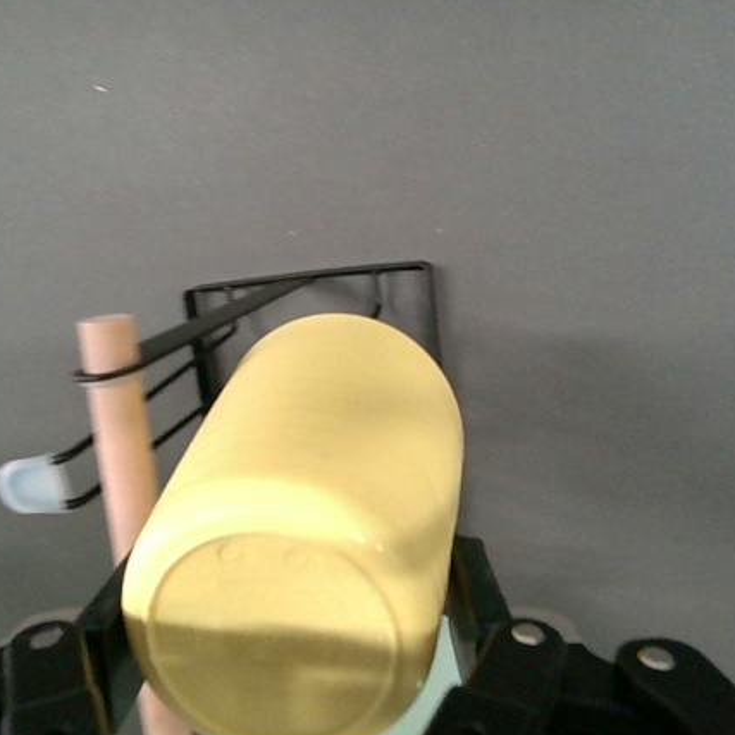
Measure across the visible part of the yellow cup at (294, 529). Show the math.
Physical size ≈ 5.4 cm
Endpoints: (177, 468), (441, 606)
Size in pixels = √((441 - 177)² + (606 - 468)²) = 298 px
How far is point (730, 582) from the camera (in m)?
0.321
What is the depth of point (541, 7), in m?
0.286
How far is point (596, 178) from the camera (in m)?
0.296
